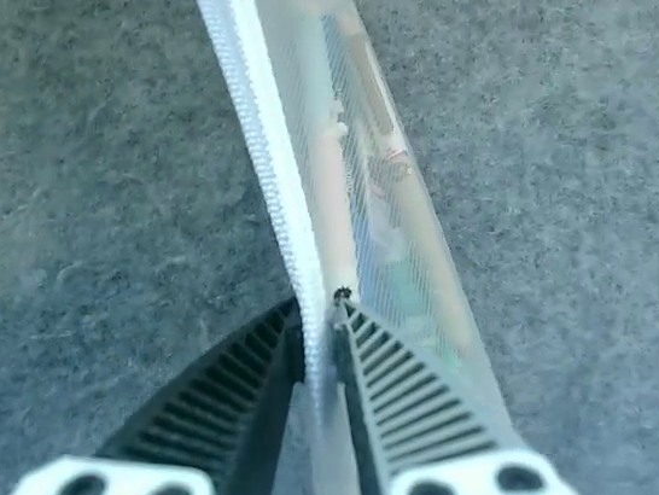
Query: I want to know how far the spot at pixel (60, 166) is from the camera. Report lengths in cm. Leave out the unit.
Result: 21.9
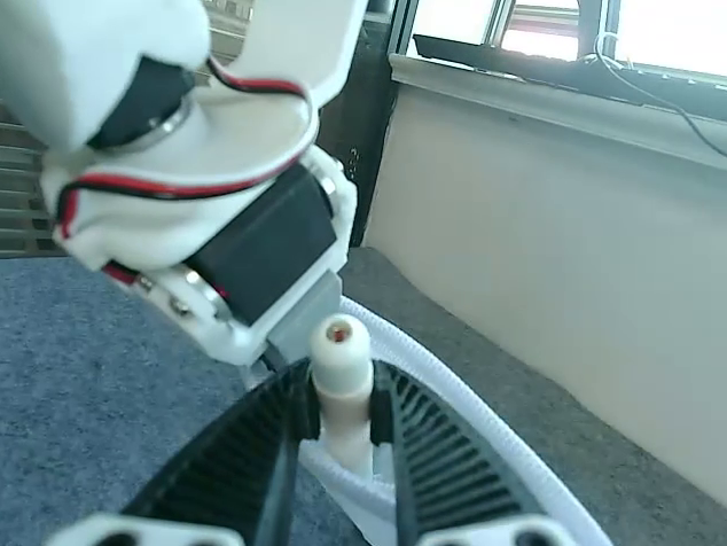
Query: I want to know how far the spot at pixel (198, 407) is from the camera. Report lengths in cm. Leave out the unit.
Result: 38.2
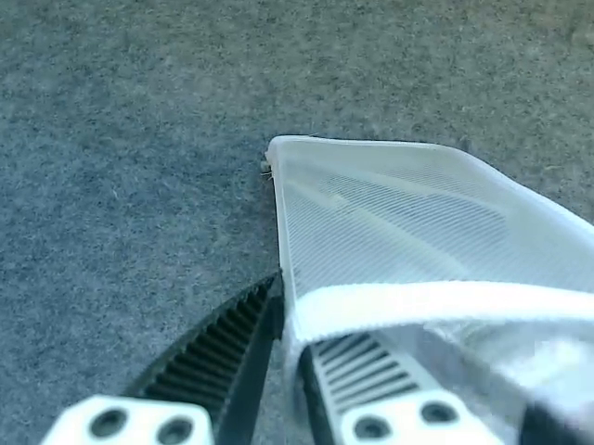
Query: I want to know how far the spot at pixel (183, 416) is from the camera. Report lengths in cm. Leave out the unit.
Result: 7.5
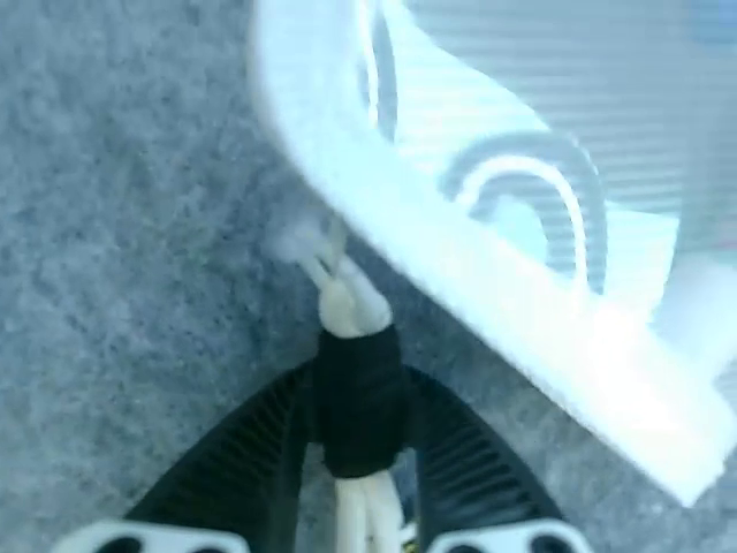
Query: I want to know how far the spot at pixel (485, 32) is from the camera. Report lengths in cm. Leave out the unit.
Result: 12.9
